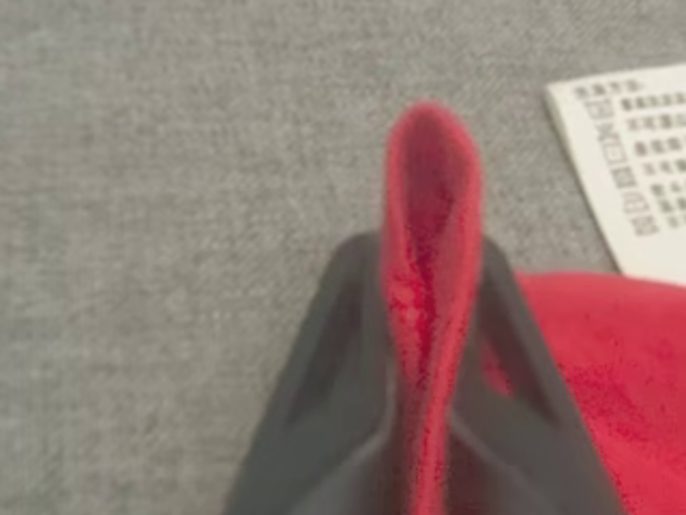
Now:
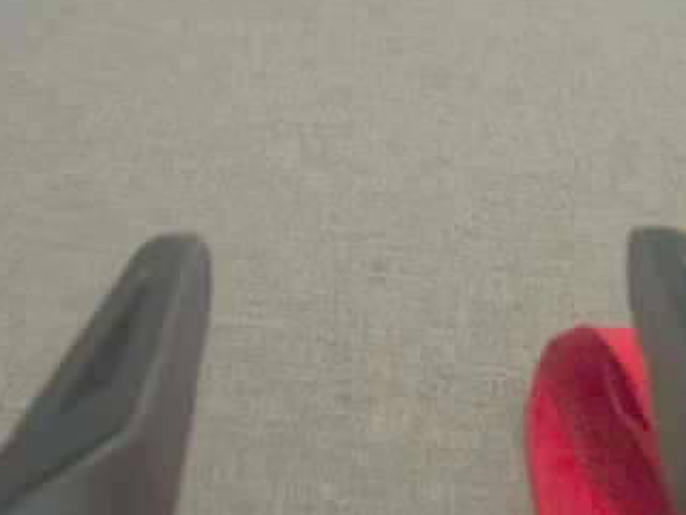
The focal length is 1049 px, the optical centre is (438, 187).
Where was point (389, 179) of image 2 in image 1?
out of view
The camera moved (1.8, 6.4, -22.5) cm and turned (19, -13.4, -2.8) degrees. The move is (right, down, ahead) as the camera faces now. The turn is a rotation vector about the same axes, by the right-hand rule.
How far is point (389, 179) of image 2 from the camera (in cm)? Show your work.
In image 1: out of view, so can't triangulate
Estimated depth ≈ 29.8 cm
